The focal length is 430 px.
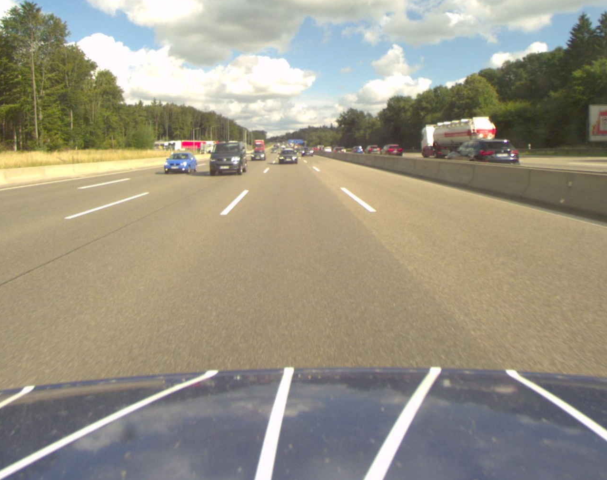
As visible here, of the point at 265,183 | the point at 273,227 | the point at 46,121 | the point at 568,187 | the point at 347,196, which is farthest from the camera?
the point at 46,121

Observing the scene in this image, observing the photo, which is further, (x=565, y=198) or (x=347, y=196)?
(x=347, y=196)

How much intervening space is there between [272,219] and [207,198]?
517 centimetres

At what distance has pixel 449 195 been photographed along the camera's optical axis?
13.5 metres

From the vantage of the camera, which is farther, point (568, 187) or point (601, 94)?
point (601, 94)

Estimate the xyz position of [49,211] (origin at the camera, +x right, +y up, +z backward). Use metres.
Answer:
(-7.36, 0.84, -12.39)

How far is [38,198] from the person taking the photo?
1590cm

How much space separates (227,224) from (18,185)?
57.2 feet

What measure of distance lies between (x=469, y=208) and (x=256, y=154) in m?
46.2

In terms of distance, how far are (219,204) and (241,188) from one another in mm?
4697

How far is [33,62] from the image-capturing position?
6859 cm

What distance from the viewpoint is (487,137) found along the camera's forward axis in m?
37.5

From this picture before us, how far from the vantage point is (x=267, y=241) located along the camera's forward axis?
7874 millimetres

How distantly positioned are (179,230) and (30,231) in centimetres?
337

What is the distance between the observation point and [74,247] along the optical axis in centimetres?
776

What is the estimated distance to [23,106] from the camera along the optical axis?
233 ft

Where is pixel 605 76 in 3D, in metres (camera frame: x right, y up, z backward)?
(45.22, 24.54, -62.77)

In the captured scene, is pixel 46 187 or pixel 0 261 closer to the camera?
pixel 0 261

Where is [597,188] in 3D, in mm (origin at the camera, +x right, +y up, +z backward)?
(6052, 1099, -9102)

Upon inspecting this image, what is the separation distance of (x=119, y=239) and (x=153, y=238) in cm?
67

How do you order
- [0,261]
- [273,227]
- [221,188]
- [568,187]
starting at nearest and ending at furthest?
[0,261] < [273,227] < [568,187] < [221,188]

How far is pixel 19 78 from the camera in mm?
67900

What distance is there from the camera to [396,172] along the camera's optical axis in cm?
2403
